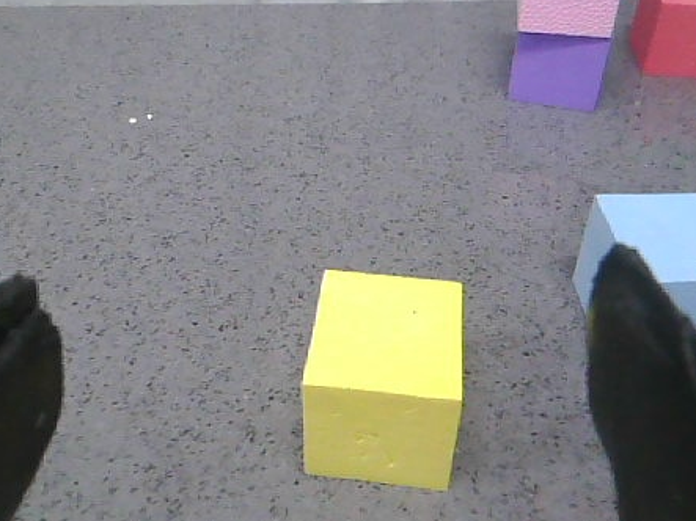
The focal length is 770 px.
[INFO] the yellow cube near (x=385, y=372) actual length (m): 0.084
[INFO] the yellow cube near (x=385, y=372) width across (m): 0.060
